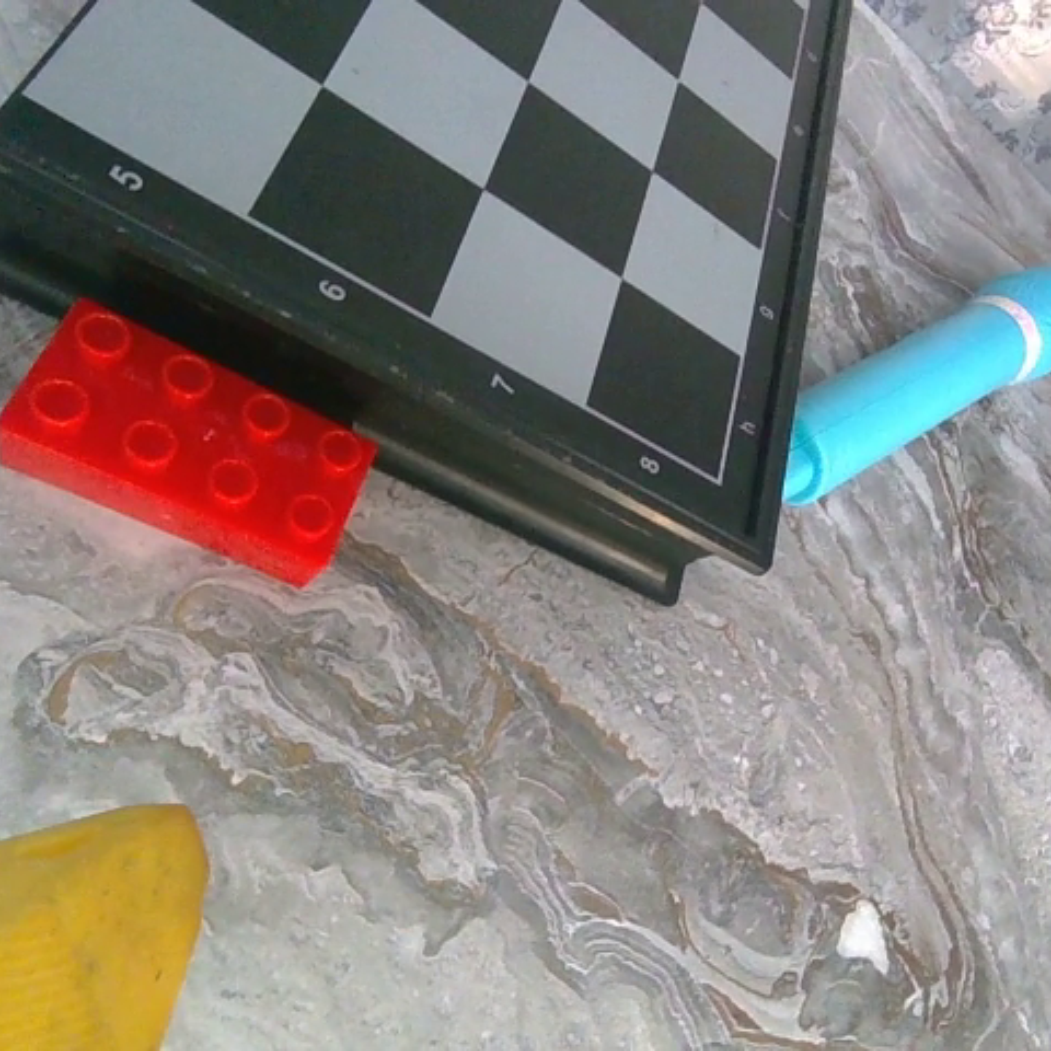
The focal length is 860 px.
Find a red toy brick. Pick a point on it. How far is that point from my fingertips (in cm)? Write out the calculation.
Where the fingertips would meet: pixel (629, 850), depth ≈ 9.3 cm
Red toy brick: pixel (187, 439), depth ≈ 16.7 cm
Ahead = object depth − fingertip depth = 16.7 − 9.3 = 7.4 cm
Right of the fingertips ≈ -8.5 cm
Down from the fingertips ≈ -5.2 cm
Distance = √(ahead² + right² + down²) = √(7.4² + (-8.5)² + (-5.2)²) = 12.4 cm
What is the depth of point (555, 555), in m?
0.229
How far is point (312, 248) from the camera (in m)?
0.171
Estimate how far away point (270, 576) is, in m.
0.188
